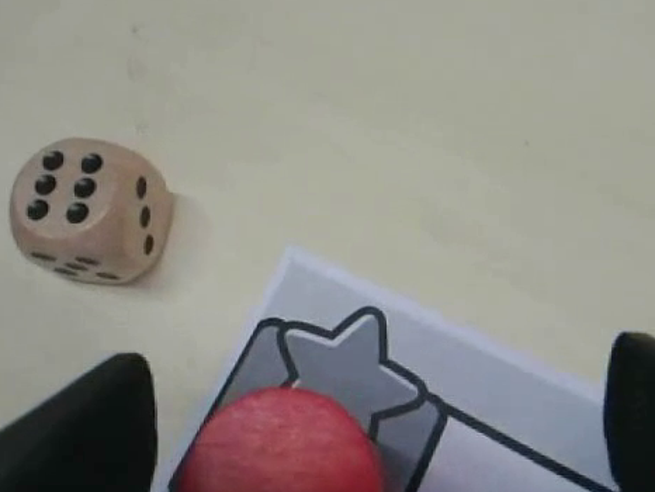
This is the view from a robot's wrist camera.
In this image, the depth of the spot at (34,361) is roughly 0.186 m.
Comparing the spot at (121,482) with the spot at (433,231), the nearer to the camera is the spot at (121,482).
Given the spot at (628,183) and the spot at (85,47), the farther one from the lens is the spot at (85,47).
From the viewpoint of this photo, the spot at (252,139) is 0.202 m away.
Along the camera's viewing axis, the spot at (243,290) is 0.185 m out.
